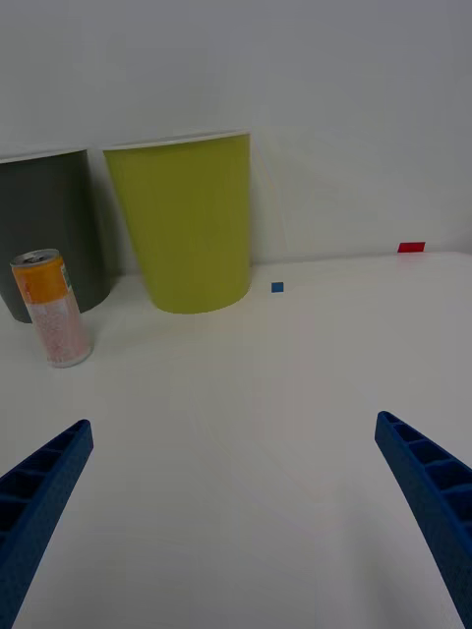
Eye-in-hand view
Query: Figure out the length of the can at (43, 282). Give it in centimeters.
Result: 13.8 cm
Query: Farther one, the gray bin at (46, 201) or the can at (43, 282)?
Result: the gray bin
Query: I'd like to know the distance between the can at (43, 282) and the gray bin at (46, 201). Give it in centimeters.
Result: 14.8 cm
